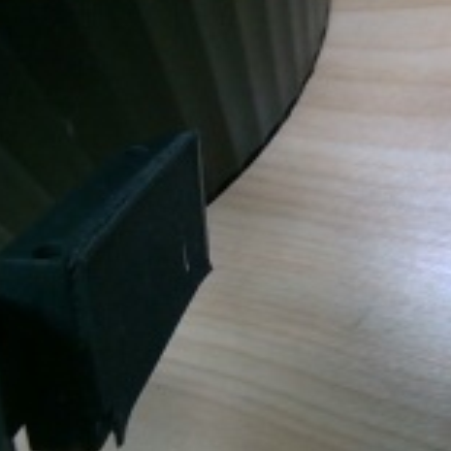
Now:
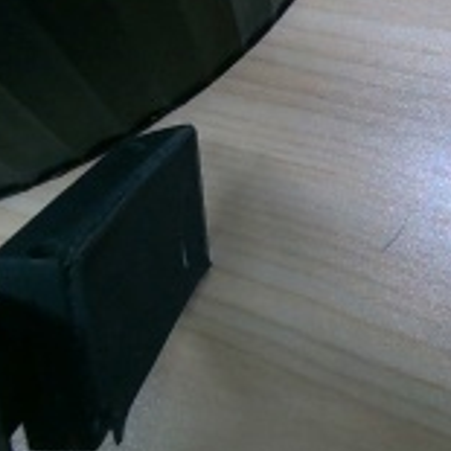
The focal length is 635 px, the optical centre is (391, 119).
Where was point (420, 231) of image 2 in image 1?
[382, 312]
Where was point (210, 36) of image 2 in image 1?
[215, 163]
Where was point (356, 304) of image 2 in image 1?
[333, 372]
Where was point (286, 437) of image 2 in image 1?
out of view
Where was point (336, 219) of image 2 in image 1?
[316, 305]
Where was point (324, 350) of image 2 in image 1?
[308, 411]
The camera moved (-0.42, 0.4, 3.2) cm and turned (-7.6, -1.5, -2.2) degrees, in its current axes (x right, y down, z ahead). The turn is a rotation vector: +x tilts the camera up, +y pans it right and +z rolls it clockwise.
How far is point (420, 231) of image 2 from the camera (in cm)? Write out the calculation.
In image 1: (382, 312)
Lens distortion: small
With the camera's turn undone = (382, 312) rotated by (7.6, 1.5, 2.2) degrees = (393, 223)
Parallax in x = 393 − 420 = -27 px
Pixels from centre = 393 − 391 = 2 px
Depth = (focal length × move right − pixels from centre × move ahead) ÷ parallax = (635 × (-0.42) − 2 × 3.2) ÷ (-27) = (-266.7 − 6.4) ÷ (-27) = -273.1 ÷ (-27) = 10.1 cm
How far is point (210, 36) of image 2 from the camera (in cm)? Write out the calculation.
In image 1: (215, 163)
Lens distortion: small
With the camera's turn undone = (215, 163) rotated by (7.6, 1.5, 2.2) degrees = (233, 72)
Parallax in y = 72 − 36 = 36 px
Pixels from centre = 72 − 119 = -47 px
Depth = (focal length × move down − pixels from centre × move ahead) ÷ parallax = (635 × 0.4 − (-47) × 3.2) ÷ 36 = (254 − (-150.4)) ÷ 36 = 404.4 ÷ 36 = 11.2 cm
